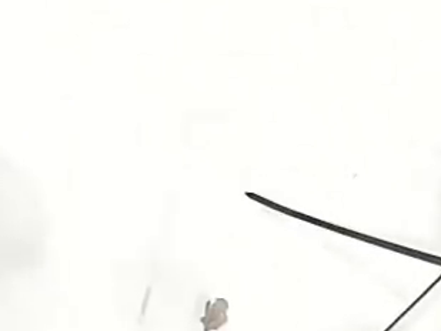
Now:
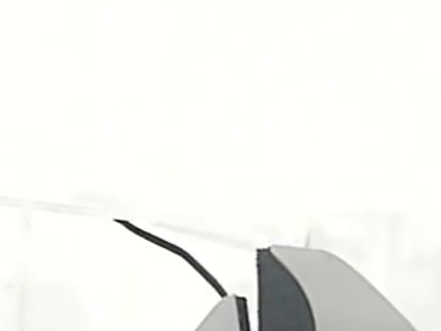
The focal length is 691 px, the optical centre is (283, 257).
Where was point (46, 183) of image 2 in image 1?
[267, 139]
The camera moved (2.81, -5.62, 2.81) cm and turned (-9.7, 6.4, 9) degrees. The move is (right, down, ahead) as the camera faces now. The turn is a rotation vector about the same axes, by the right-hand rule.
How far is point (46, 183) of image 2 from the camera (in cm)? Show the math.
In image 1: (267, 139)
Lens distortion: small
With the camera's turn undone = (267, 139) rotated by (9.7, -6.4, -9) degrees = (158, 23)
Disparity in y = 23 − 183 = -160 px
Pixels from centre = 23 − 257 = -234 px
Depth = (focal length × move down − pixels from centre × move ahead) ÷ disparity = (691 × (-5.62) − (-234) × 2.81) ÷ (-160) = (-3883.42 − (-657.54)) ÷ (-160) = -3225.88 ÷ (-160) = 20.2 cm
